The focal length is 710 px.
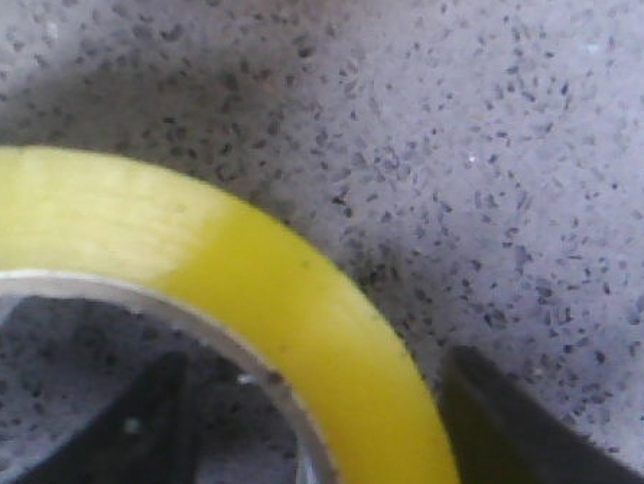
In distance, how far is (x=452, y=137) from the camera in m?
0.141

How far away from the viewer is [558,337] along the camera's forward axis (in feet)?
0.477

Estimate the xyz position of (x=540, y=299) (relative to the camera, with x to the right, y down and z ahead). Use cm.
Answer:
(4.4, 1.2, 14.5)

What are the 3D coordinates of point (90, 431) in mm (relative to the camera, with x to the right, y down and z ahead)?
(-28, 22, 85)

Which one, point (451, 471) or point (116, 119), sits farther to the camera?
point (116, 119)

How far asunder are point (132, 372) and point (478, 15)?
96mm

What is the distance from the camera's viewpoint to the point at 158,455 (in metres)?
0.085

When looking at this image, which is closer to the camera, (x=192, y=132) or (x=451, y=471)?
(x=451, y=471)

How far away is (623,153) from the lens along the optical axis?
14.6 centimetres

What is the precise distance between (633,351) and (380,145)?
6.7 centimetres

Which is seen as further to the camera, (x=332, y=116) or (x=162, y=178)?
(x=332, y=116)

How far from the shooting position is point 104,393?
13.4 centimetres

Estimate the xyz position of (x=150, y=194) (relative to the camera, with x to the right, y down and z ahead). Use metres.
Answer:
(-0.020, -0.006, 0.083)

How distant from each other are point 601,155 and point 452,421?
70mm

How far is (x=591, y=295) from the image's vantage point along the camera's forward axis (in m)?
0.146

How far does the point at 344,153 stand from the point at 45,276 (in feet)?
0.233

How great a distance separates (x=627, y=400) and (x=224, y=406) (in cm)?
8.2

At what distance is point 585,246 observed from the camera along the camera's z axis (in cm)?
14.5

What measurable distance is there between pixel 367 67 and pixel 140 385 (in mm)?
75

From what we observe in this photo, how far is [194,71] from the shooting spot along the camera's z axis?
134 millimetres

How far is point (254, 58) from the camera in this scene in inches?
5.32
